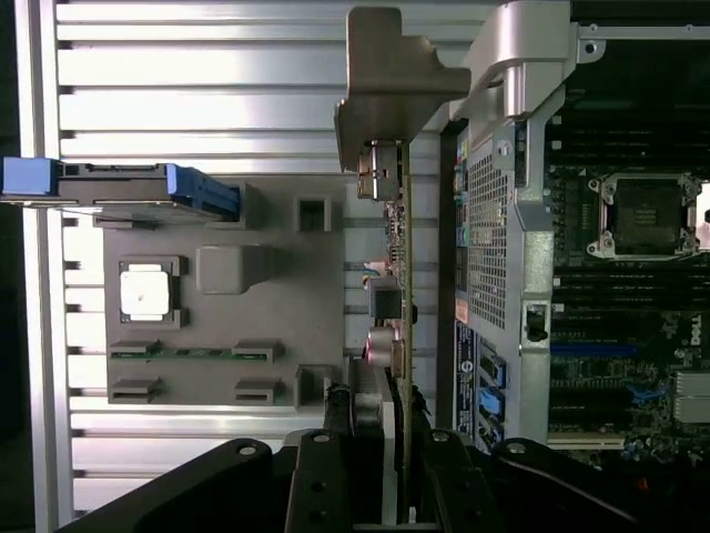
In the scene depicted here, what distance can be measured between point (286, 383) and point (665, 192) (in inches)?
14.66

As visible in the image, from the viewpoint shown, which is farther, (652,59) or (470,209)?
(470,209)

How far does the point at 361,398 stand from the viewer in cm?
12.6

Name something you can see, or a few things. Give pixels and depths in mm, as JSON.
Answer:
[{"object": "gpu", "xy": [391, 78], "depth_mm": 93}]

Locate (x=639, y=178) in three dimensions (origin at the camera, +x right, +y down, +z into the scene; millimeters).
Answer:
(247, -81, 373)

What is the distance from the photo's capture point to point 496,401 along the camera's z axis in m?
0.261

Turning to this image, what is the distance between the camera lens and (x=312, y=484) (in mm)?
86

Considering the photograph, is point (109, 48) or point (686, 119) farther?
point (109, 48)

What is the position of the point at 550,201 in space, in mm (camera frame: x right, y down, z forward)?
(170, -61, 376)

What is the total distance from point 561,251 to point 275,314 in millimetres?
259

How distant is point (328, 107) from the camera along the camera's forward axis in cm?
39.1

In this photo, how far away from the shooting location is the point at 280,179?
393 mm

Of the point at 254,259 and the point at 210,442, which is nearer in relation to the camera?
the point at 254,259

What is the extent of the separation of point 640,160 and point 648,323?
0.143 meters

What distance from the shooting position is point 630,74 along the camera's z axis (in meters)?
0.286

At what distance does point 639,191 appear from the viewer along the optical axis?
37.4 cm

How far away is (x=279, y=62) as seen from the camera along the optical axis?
390 mm

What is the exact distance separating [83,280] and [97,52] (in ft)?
0.688
